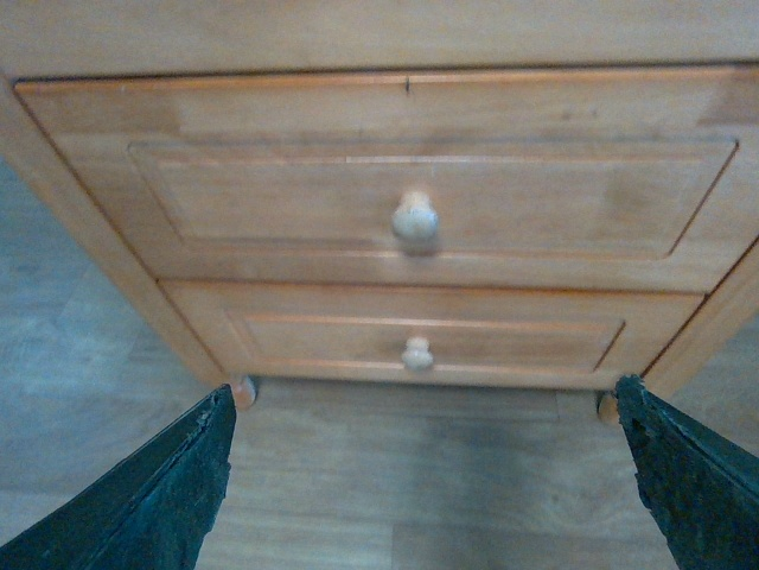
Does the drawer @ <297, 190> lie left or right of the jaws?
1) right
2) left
2)
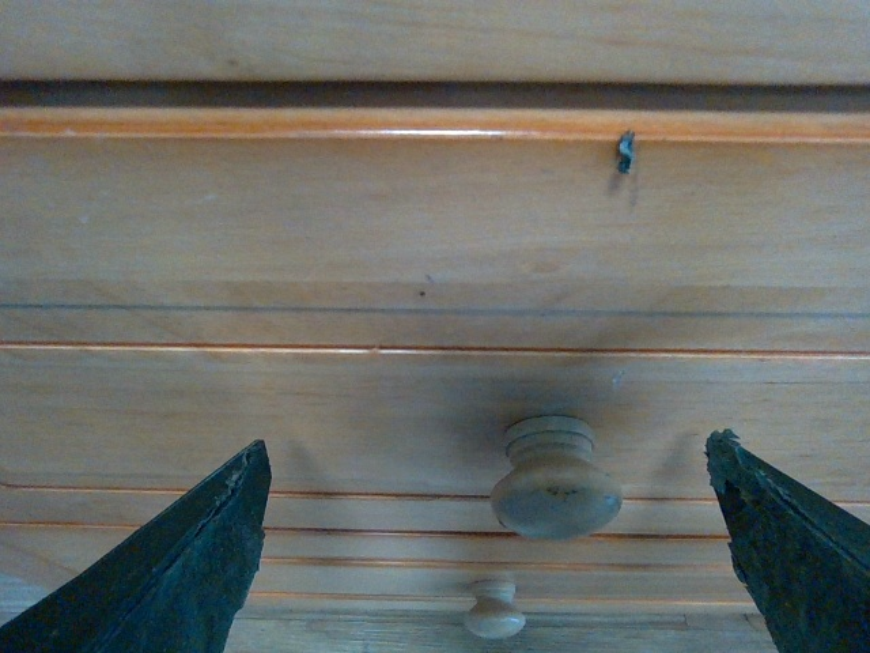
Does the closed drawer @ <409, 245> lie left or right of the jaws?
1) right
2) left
2)
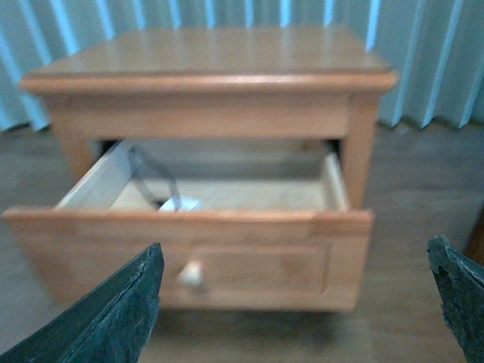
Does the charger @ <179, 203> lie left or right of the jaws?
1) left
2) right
1)
